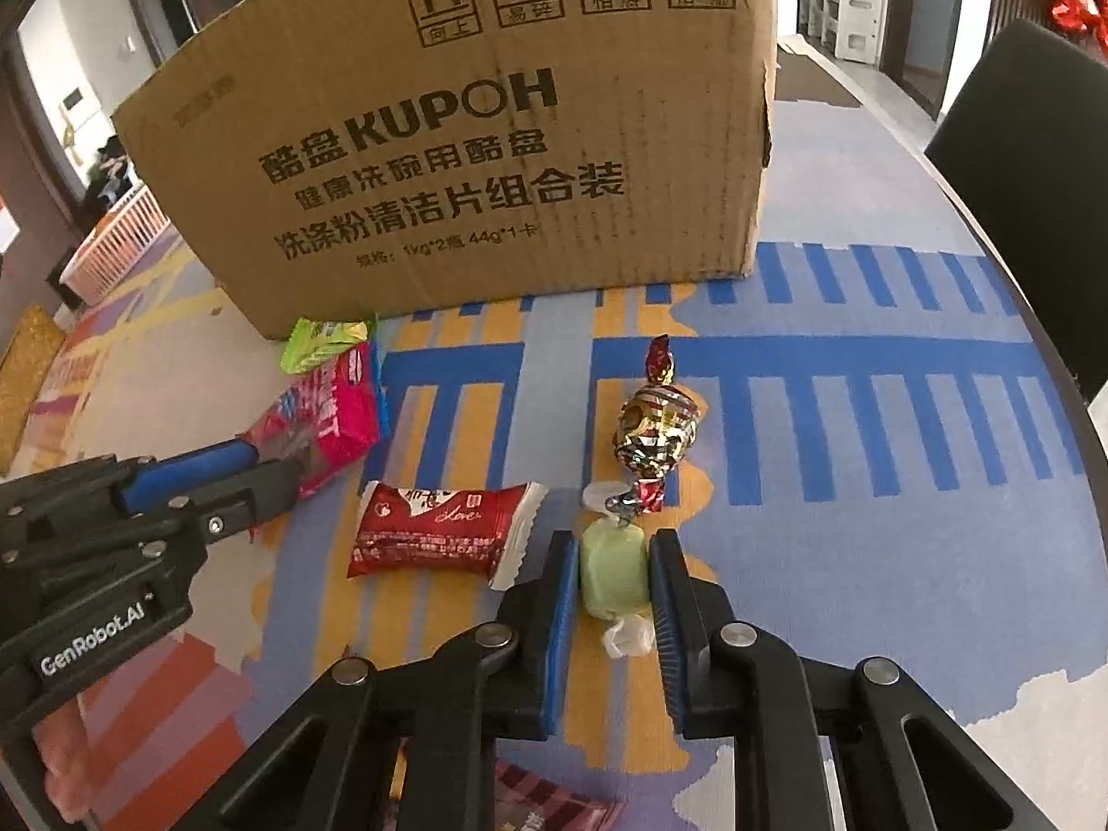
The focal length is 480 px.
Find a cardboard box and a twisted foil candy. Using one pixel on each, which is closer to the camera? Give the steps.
Cardboard box: at (505, 91), depth ~ 10.6 cm
Twisted foil candy: at (655, 430), depth ~ 12.7 cm
Compare the depths: 10.6 < 12.7
Closer to the camera: cardboard box
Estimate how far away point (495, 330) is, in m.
0.18
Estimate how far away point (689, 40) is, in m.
0.09
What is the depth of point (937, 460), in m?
0.13
